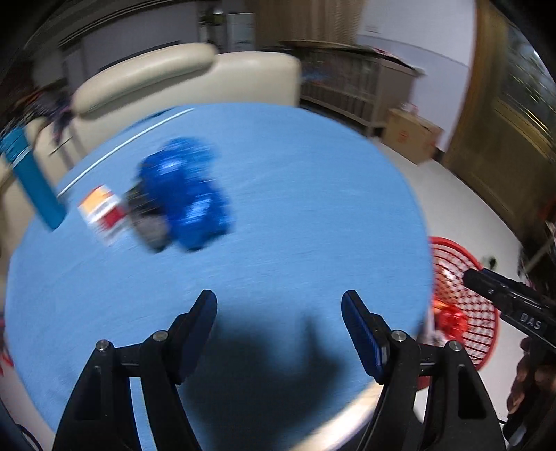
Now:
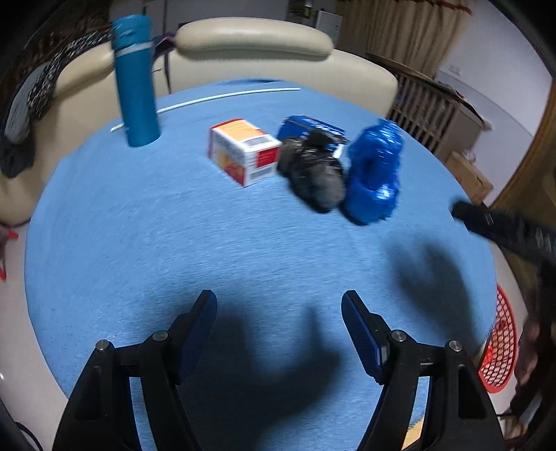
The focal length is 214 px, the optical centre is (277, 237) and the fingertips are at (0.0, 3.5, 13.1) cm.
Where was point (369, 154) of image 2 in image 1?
[155, 187]
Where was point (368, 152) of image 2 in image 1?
[153, 185]
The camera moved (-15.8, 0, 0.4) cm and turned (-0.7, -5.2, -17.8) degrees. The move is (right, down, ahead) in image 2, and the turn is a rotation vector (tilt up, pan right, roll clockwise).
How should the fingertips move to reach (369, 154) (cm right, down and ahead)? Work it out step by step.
Same point in image 1: (155, 187)
Lens distortion: too large to triangulate
Estimated depth ≈ 17.4 cm
Right of the camera ≈ 8.6 cm
Down from the camera ≈ -7.7 cm
Offset = (right, down, depth) − fingertips = (8.6, -7.7, 17.4) − (0.0, 3.5, 13.1) = (8.6, -11.2, 4.3) cm
If I closed now, would that point be between the fingertips? no
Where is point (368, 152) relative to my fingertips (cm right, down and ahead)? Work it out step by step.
Same point in image 1: (153, 185)
Lens distortion: too large to triangulate
Estimated depth ≈ 17.4 cm
Right of the camera ≈ 8.5 cm
Down from the camera ≈ -7.9 cm
Offset = (right, down, depth) − fingertips = (8.5, -7.9, 17.4) − (0.0, 3.5, 13.1) = (8.5, -11.4, 4.3) cm
If I closed now, would that point be between the fingertips? no
